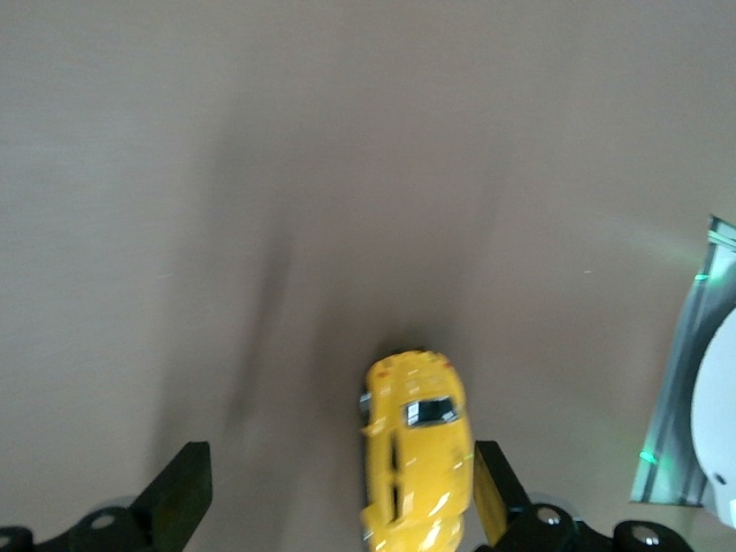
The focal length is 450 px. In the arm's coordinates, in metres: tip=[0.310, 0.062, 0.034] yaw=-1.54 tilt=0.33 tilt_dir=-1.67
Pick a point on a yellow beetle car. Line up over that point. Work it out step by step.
Yellow beetle car: pixel (418, 442)
Where the gripper would land: (320, 408)
Offset right in the picture ≈ 0.032 m
Offset up in the picture ≈ -0.006 m
Picture right, in the arm's axes = (cos(yaw), sin(yaw)) = (cos(-1.54), sin(-1.54)) = (0.031, -1.000)
Picture up, in the arm's axes = (-sin(yaw), cos(yaw)) = (1.000, 0.031)
Move = offset right · picture right + offset up · picture up = 0.032 · (0.031, -1.000) + (-0.006) · (1.000, 0.031) = (-0.005, -0.032) m
Target = tip + move = (0.310, 0.062) + (-0.005, -0.032) = (0.305, 0.030) m
Distance to move = √((-0.005)² + (-0.032)²) = 0.032 m
Lined up to begin with (within 0.02 m)? 0.032 ≥ 0.02, so no
